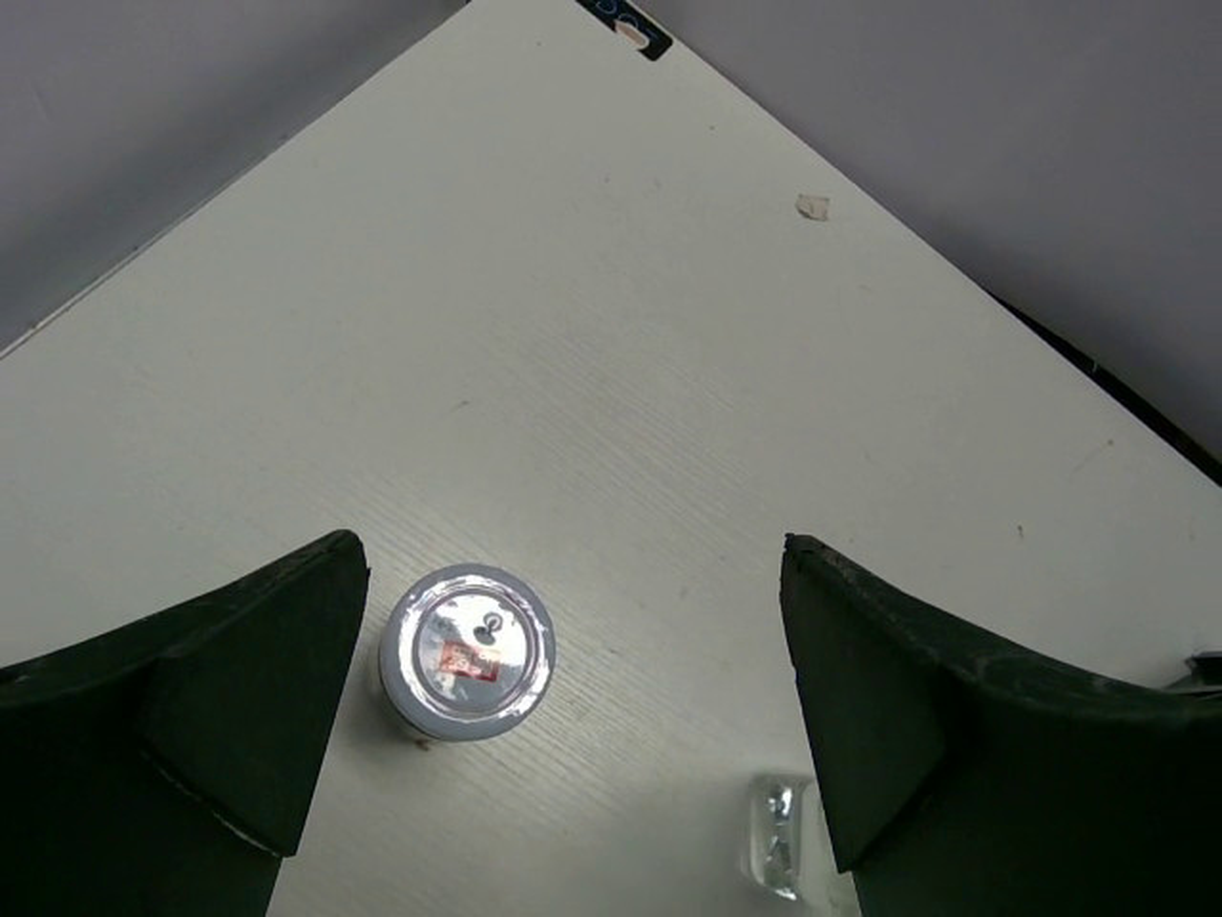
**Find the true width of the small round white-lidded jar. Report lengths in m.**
approximately 0.061 m

